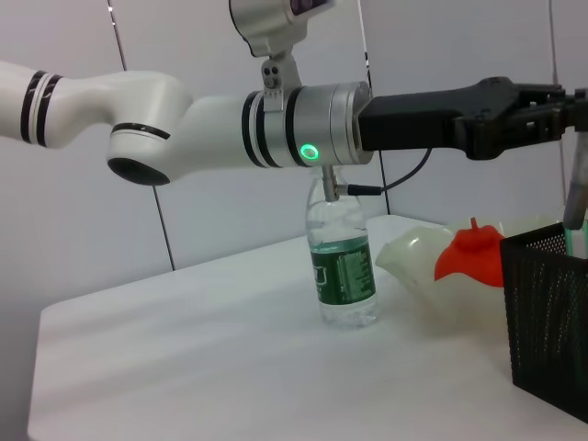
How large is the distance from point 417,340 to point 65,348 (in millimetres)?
396

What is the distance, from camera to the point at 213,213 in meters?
0.91

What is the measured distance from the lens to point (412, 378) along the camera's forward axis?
1.453 feet

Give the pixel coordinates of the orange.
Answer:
[468, 255]

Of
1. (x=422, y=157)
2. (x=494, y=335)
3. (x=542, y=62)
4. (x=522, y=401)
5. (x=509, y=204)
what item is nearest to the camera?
(x=522, y=401)

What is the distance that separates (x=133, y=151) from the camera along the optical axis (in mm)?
441

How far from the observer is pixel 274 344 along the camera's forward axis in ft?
1.80

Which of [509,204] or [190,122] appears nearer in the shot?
[190,122]

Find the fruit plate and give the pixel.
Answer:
(414,271)

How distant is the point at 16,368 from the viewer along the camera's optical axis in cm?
82.6

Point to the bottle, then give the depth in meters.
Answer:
(342, 267), 0.532 meters

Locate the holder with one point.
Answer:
[552, 313]

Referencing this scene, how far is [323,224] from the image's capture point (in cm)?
53.2

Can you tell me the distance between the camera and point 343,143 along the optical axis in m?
0.39

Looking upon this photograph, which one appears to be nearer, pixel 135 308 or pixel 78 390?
pixel 78 390

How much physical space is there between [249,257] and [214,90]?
0.887 ft

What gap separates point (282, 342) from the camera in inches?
21.76

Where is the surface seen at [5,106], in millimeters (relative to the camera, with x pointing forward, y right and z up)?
(447, -234, 92)

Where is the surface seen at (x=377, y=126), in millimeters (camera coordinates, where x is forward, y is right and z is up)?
(385, 53, 66)

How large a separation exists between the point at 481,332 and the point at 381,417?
0.15 m

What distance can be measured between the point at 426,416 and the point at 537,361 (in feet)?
0.27

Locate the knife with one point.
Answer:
[576, 241]
